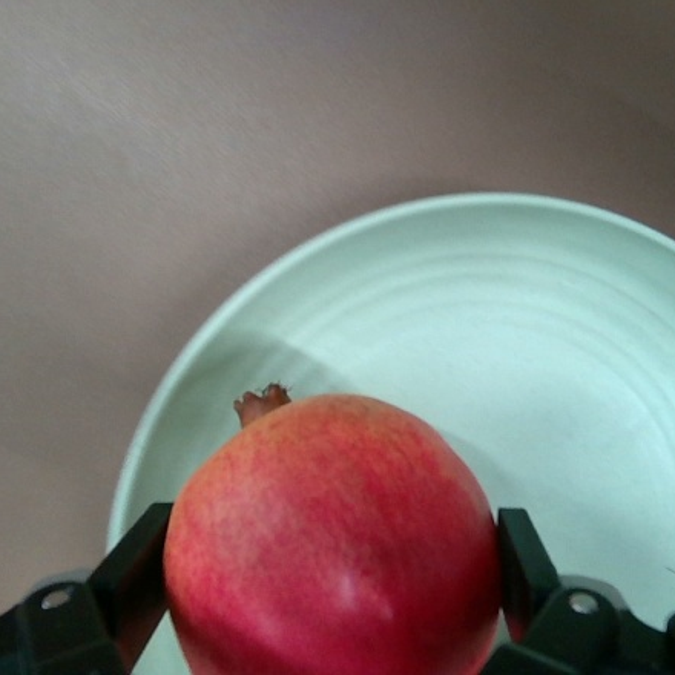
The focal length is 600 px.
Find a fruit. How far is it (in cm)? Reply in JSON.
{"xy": [335, 539], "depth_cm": 11.4}
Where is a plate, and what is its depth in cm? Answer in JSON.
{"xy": [625, 401], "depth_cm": 20.0}
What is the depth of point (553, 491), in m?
0.200
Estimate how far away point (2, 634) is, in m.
0.106
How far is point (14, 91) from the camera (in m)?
0.187
